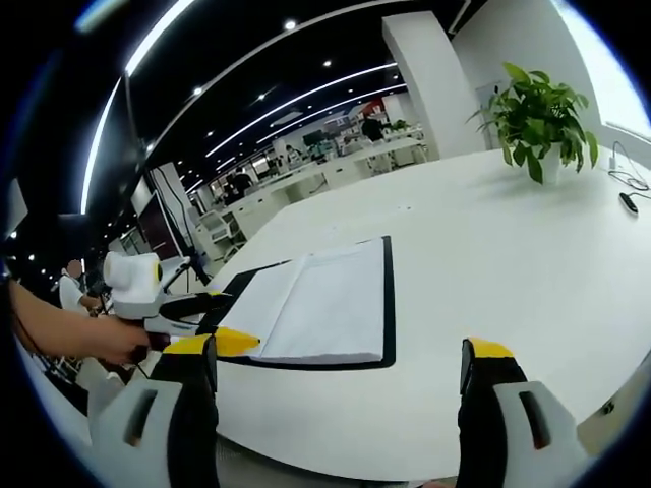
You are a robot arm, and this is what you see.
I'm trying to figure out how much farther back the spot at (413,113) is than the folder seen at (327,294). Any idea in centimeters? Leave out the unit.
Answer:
495.4
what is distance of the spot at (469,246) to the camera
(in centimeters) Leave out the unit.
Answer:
33.7
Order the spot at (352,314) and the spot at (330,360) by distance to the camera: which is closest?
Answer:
spot at (330,360)
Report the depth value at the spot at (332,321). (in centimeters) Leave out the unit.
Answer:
30.8
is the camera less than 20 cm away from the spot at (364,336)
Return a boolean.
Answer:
False
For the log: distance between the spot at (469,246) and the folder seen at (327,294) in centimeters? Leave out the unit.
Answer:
27.5
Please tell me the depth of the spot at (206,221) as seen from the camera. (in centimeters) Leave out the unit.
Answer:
301.9
